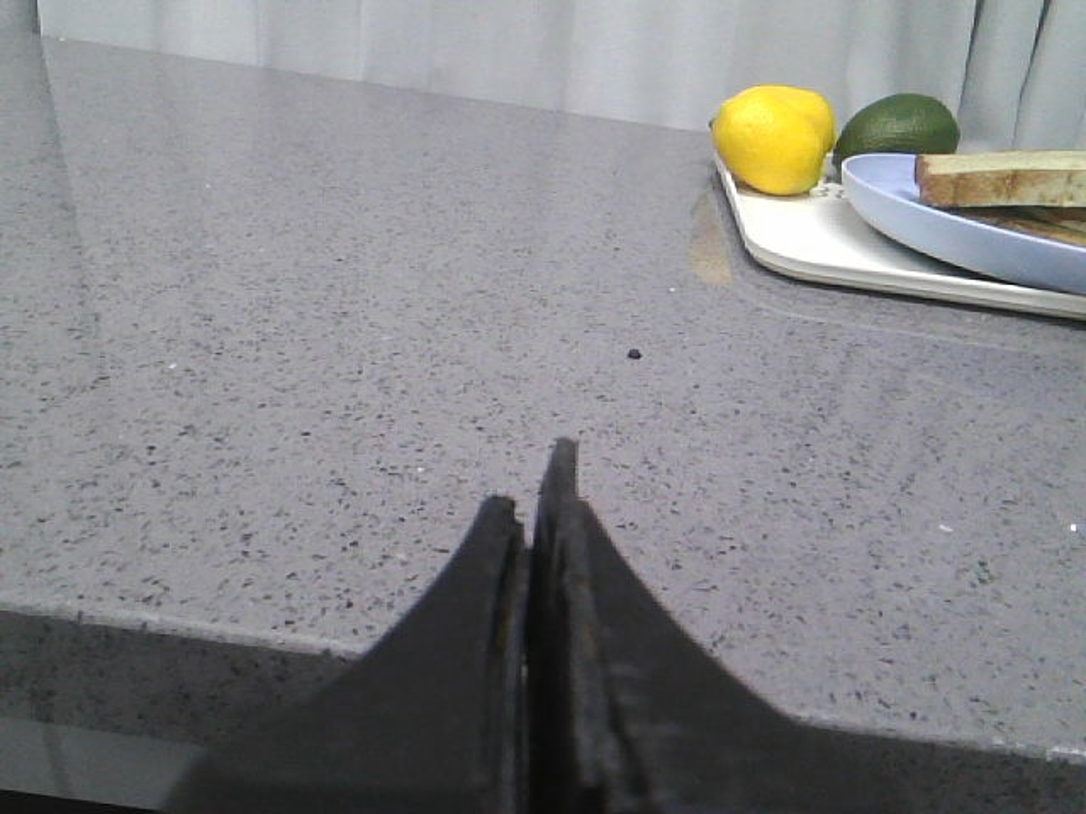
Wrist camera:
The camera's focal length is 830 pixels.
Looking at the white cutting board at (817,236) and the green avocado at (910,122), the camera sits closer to the white cutting board.
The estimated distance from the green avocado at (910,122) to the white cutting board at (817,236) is 158 millimeters.
